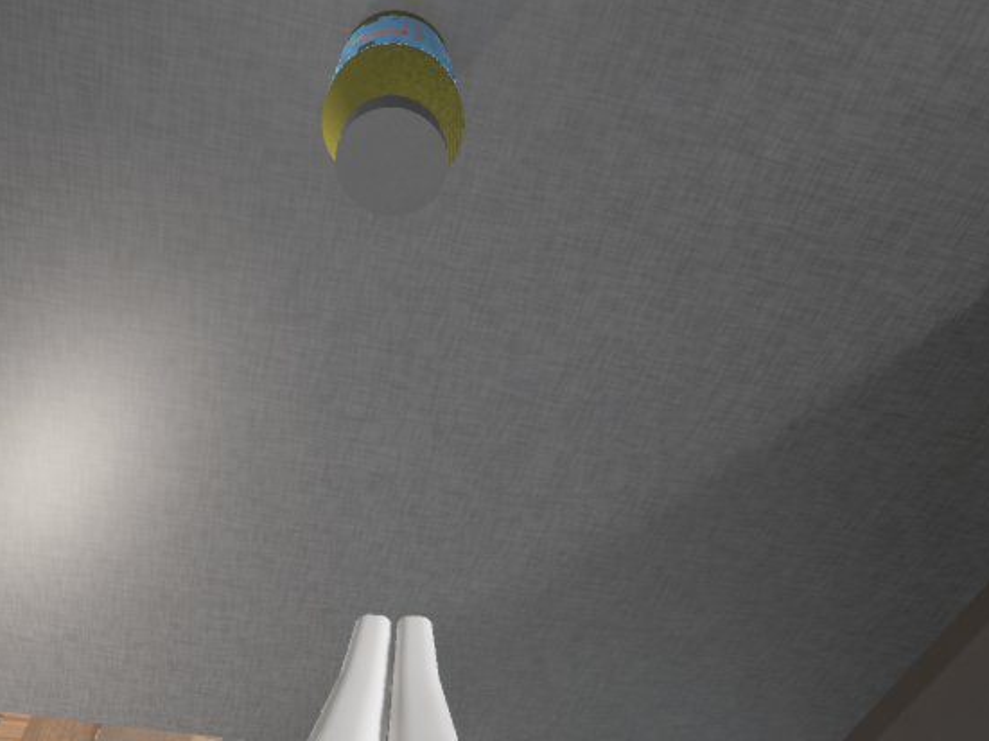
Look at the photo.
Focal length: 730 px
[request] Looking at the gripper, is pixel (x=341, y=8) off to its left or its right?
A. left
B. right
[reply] A
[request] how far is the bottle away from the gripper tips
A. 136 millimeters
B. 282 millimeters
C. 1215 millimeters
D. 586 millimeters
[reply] A
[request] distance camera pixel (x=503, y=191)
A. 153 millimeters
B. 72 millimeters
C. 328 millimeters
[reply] C
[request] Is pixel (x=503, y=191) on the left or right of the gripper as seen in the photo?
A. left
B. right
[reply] B
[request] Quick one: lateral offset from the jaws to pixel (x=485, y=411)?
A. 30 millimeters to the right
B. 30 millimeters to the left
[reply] A
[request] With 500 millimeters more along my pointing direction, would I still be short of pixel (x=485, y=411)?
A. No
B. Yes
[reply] A
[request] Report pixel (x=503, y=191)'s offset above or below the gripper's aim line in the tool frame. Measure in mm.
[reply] 16 millimeters up
